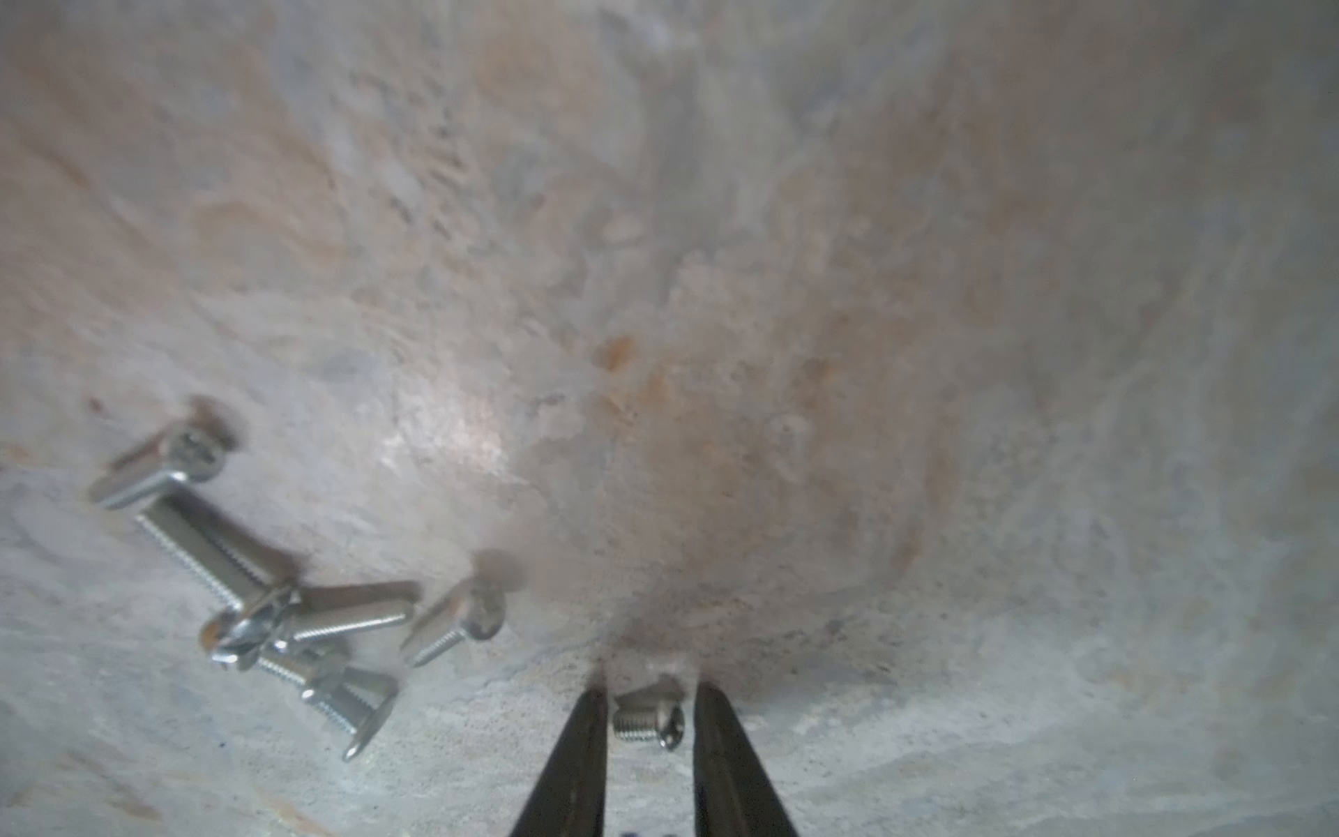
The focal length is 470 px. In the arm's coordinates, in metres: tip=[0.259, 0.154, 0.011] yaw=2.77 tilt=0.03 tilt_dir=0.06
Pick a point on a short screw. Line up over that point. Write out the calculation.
Short screw: at (648, 722)
Going straight down, the gripper lands at: (652, 711)
Gap right in the image ≈ -0.002 m
Gap up in the image ≈ -0.002 m
Image right, in the arm's axes = (cos(yaw), sin(yaw)) = (cos(2.77), sin(2.77)) = (-0.932, 0.363)
Image up, in the arm's axes = (-sin(yaw), cos(yaw)) = (-0.363, -0.932)
Move = gap right × image right + gap up × image up = -0.002 × (-0.932, 0.363) + (-0.002) × (-0.363, -0.932) = (0.003, 0.001) m
New position = tip + move = (0.259, 0.154) + (0.003, 0.001) = (0.262, 0.155) m
Distance to move = √(0.003² + 0.001²) = 0.003 m
Lined up already (within 0.02 m)? 0.003 < 0.02, so yes
